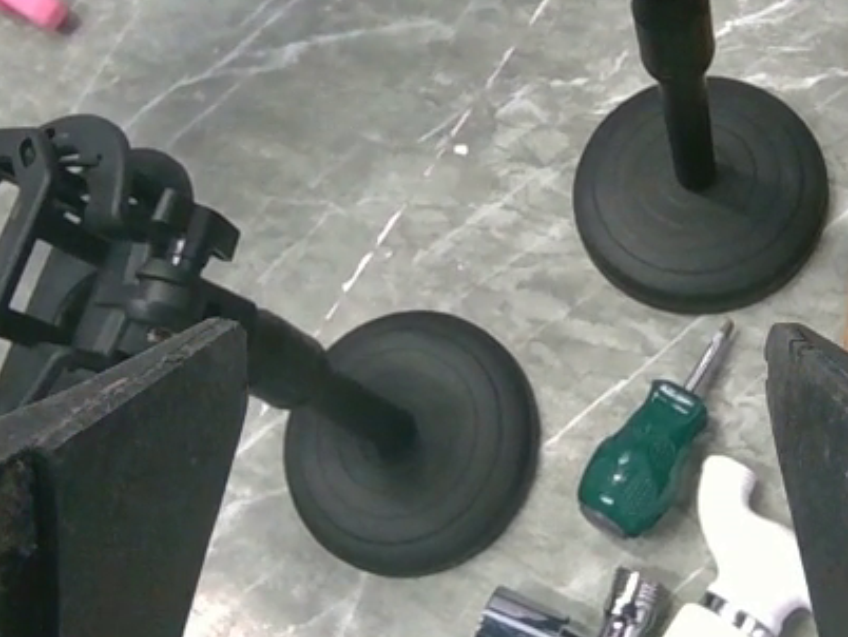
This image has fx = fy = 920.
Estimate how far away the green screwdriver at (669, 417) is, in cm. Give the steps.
True size ≈ 9.5 cm
Edges: (604, 528), (726, 323)
Size in the image = √((726 − 604)² + (528 − 323)²) = 239 px
Distance = focal length × true size ÷ size in the image = 920 × 9.5 ÷ 239 = 36.6 cm
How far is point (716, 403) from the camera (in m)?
0.368
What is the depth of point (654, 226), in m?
0.386
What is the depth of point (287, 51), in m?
0.492
